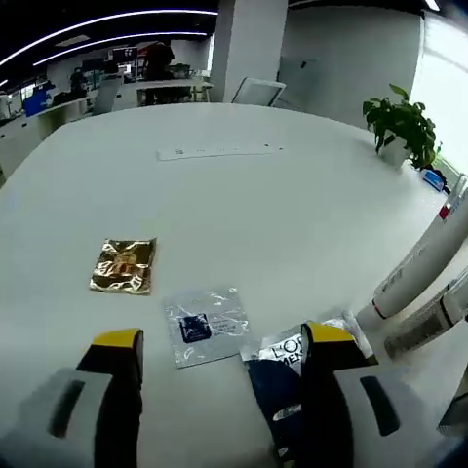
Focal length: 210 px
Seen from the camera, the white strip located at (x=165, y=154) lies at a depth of 14.5 inches.
